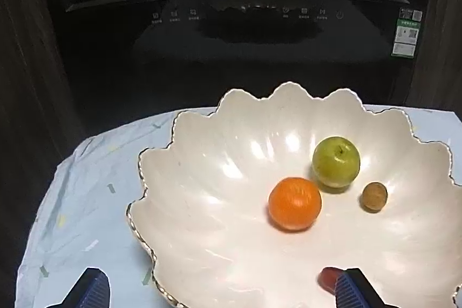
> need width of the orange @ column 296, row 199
Roughly 45 mm
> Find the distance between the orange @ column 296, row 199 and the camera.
Roughly 266 mm
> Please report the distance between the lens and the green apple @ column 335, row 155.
Roughly 289 mm
